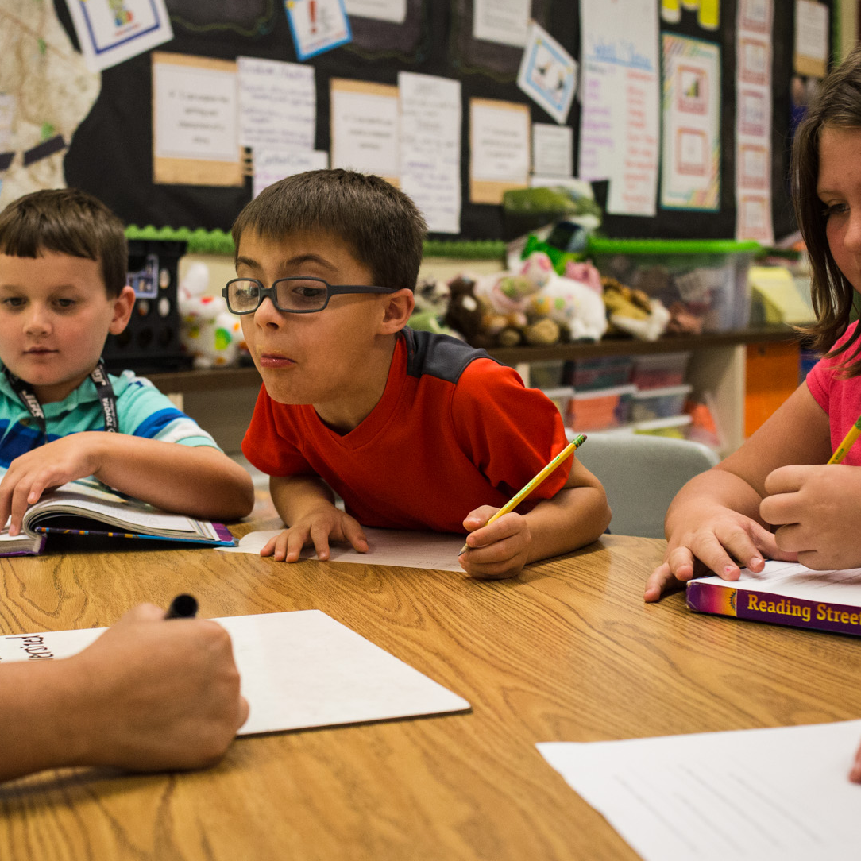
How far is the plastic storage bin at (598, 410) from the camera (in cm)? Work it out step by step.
Edge pixels: (569, 404), (633, 395)
Actual size ≈ 18.7 cm
Size in pixels = √((633 - 569)² + (404 - 395)²) = 65 px
Focal length ≈ 1040 px
Distance = focal length × actual size / size in pixels = 1040 × 18.7 / 65 = 299.2 cm
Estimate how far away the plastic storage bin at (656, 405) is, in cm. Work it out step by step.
Edge pixels: (632, 398), (691, 390)
Actual size ≈ 18.9 cm
Size in pixels = √((691 - 632)² + (398 - 390)²) = 60 px
Distance = focal length × actual size / size in pixels = 1040 × 18.9 / 60 = 327.6 cm
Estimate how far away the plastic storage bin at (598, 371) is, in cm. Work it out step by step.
Edge pixels: (565, 376), (632, 369)
Actual size ≈ 19.7 cm
Size in pixels = √((632 - 565)² + (376 - 369)²) = 67 px
Distance = focal length × actual size / size in pixels = 1040 × 19.7 / 67 = 305.8 cm
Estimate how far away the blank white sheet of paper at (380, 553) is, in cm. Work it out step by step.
Edge pixels: (245, 534), (459, 553)
Actual size ≈ 23.3 cm
Size in pixels = √((459 - 245)² + (553 - 534)²) = 215 px
Distance = focal length × actual size / size in pixels = 1040 × 23.3 / 215 = 112.7 cm
